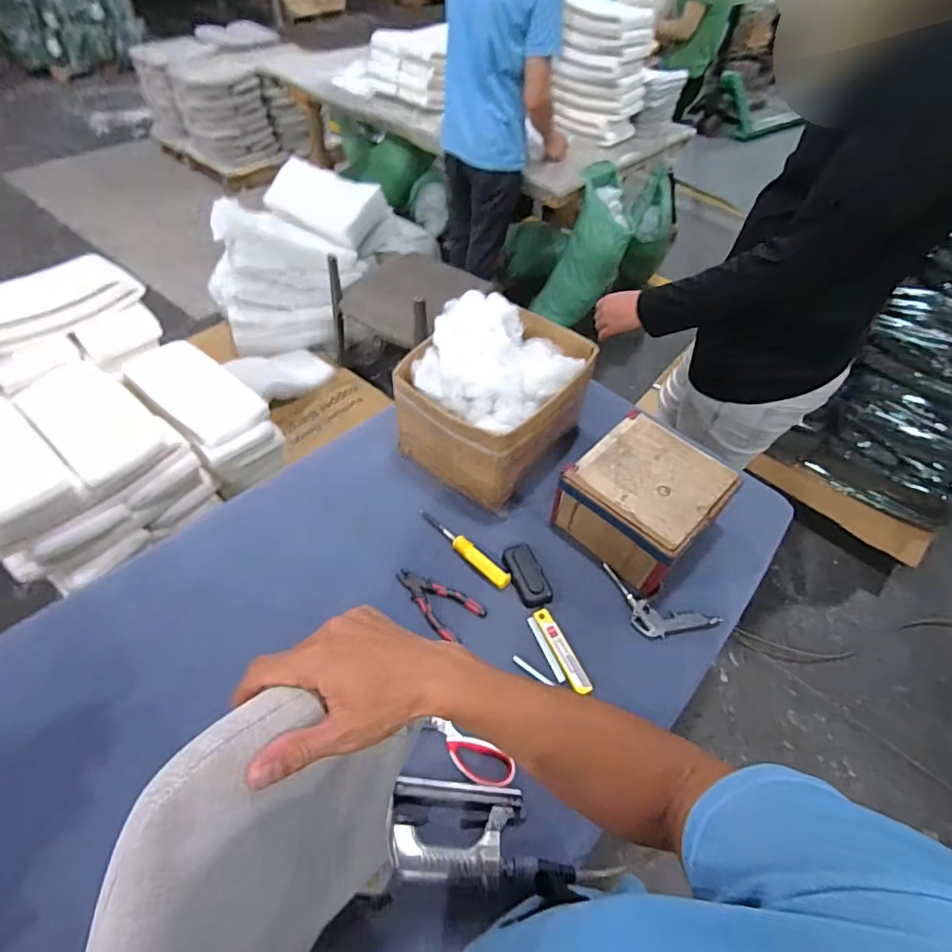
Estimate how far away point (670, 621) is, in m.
0.79
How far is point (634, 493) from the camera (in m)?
0.80
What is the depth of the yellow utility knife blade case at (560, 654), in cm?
75.7
